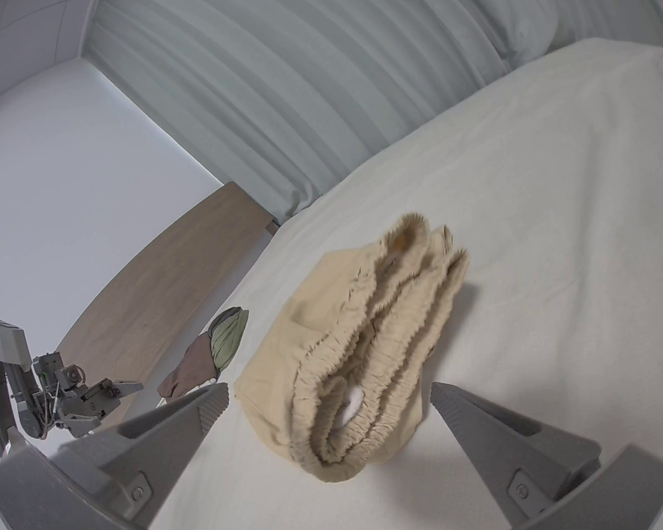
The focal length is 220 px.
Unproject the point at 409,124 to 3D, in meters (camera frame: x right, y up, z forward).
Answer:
(0.351, 0.636, 0.862)

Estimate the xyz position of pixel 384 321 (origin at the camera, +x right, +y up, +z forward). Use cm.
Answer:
(2.7, -2.9, 10.9)

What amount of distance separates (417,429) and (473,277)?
0.117 meters

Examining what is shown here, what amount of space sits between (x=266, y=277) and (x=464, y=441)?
2.286ft

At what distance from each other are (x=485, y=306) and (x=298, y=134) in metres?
1.213

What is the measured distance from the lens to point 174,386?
16.71 inches

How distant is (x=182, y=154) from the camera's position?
1.196 meters

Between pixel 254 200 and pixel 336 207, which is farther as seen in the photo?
pixel 254 200

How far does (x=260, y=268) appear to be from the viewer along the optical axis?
88.8 cm

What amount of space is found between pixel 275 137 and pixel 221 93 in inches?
16.68

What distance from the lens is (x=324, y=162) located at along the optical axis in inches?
44.54

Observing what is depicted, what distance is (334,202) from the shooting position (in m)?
0.815

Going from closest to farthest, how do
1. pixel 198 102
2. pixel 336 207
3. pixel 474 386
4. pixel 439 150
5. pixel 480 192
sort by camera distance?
pixel 474 386 → pixel 480 192 → pixel 439 150 → pixel 336 207 → pixel 198 102

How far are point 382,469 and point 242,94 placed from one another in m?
1.428

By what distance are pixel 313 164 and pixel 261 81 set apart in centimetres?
51.6

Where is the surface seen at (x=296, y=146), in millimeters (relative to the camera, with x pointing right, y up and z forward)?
(-189, 643, 1100)

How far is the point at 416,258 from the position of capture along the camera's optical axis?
0.116 meters

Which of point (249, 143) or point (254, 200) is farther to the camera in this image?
point (254, 200)

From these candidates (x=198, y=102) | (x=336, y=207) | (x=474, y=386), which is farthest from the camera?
(x=198, y=102)

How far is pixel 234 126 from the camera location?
1.078 meters

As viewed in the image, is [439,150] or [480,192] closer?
[480,192]

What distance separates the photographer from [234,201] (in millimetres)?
1288

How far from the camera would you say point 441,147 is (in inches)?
17.19
